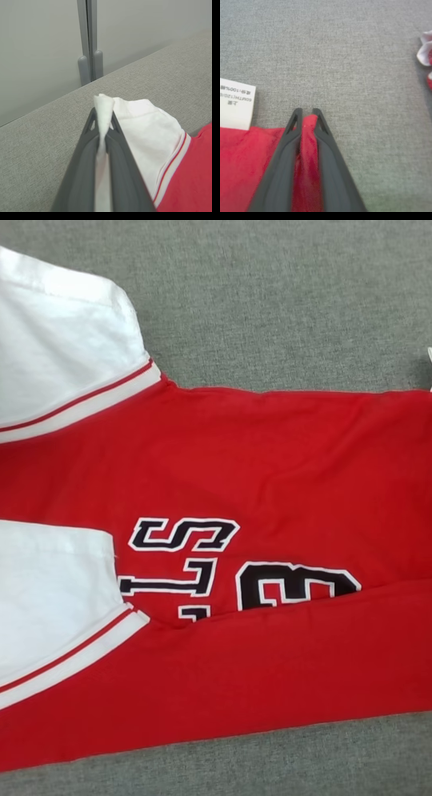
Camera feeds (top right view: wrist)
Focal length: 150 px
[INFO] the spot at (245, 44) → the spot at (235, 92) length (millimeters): 63
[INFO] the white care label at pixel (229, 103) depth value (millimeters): 80
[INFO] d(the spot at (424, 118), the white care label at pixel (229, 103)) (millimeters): 130
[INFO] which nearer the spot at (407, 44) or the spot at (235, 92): spot at (235, 92)
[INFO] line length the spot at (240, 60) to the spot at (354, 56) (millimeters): 97
